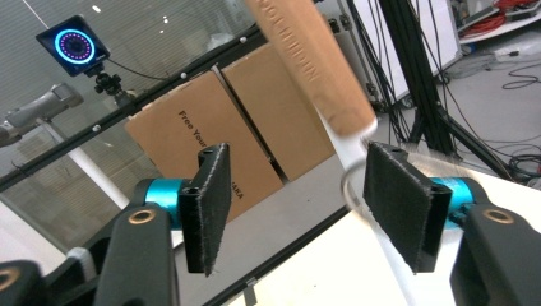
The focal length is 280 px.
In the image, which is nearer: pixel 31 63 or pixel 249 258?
pixel 249 258

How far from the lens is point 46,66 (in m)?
2.05

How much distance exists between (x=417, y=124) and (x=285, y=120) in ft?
2.78

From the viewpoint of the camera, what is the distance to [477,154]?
1.10m

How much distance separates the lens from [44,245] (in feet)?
7.63

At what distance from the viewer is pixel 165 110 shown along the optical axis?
1.68m

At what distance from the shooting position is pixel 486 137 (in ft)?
4.68

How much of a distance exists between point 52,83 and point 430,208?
2.69m

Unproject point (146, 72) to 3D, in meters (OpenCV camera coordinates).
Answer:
(-1.023, -0.664, 2.275)

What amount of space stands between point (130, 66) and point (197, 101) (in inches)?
36.68

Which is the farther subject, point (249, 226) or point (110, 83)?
point (249, 226)

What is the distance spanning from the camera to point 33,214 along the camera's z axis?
89.21 inches

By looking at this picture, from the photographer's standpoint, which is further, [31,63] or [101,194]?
[101,194]

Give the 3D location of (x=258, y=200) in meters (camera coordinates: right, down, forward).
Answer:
(-0.086, 0.349, 2.008)

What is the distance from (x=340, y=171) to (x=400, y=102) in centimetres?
70.3

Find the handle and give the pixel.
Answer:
(313, 63)

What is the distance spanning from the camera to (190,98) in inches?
66.86

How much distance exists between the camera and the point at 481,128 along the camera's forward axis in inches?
58.92
